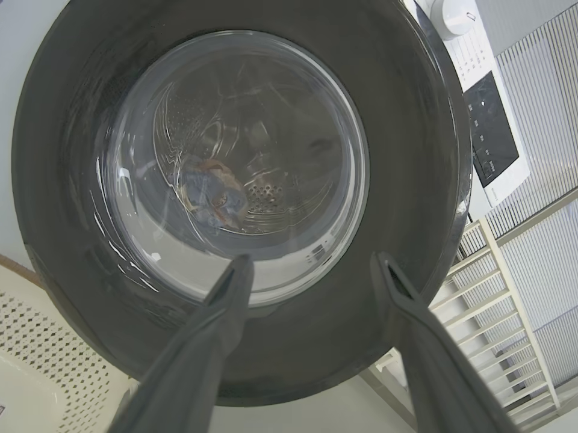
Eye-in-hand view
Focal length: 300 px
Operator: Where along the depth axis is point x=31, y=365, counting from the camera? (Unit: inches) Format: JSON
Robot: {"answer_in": 17.8}
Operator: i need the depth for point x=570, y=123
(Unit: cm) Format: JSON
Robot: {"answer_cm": 106.4}
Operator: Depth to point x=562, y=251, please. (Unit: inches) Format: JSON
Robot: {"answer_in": 49.8}
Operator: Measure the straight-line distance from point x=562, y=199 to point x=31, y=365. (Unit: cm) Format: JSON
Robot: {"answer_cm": 178.4}
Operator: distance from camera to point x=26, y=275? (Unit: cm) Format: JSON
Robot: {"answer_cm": 40.8}
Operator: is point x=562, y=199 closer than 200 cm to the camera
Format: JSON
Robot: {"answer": true}
